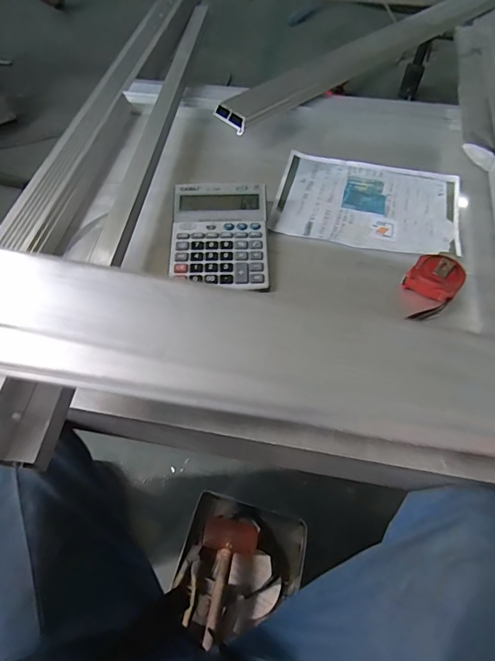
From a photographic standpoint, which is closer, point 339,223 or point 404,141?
point 339,223

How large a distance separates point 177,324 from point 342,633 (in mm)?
375

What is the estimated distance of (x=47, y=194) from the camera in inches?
26.15

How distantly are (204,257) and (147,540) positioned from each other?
26.93 inches

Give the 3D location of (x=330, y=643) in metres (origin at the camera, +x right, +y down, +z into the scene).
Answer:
(0.088, 0.330, 0.437)

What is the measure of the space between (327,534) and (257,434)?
0.648m

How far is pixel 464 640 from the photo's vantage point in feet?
1.301

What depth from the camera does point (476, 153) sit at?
2.238 ft

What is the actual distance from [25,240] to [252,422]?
0.423 meters

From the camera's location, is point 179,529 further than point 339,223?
Yes

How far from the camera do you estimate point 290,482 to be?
1.032 meters

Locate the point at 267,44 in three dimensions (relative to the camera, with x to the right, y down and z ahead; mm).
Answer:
(105, -1488, 2156)

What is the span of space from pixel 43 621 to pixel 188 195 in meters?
0.571

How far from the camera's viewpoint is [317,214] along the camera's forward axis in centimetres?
67.4

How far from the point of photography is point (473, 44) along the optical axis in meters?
0.862

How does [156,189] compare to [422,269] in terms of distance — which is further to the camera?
[156,189]

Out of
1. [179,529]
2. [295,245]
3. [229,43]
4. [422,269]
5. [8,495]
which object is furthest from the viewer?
[229,43]

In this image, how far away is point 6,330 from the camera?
38.4cm

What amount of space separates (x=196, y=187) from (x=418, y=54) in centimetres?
175.8

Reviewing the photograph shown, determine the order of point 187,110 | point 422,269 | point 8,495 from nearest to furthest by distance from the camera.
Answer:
point 8,495, point 422,269, point 187,110

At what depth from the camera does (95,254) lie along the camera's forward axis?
0.543 m

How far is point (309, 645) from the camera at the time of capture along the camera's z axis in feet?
1.456

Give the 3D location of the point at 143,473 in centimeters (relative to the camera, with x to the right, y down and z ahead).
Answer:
(-25.3, 34.8, 101.2)
